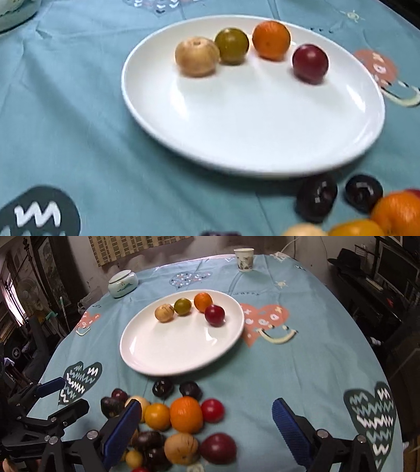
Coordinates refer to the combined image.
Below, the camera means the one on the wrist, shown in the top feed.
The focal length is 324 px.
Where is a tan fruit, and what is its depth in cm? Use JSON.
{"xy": [197, 58], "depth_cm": 31.2}
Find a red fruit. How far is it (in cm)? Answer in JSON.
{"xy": [310, 63], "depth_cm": 32.1}
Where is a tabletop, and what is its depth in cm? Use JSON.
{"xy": [117, 145], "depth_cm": 26.4}
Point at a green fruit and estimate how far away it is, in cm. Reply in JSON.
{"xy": [231, 44], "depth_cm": 33.3}
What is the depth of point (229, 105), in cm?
30.4
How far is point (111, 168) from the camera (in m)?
0.248
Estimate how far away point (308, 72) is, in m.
0.326
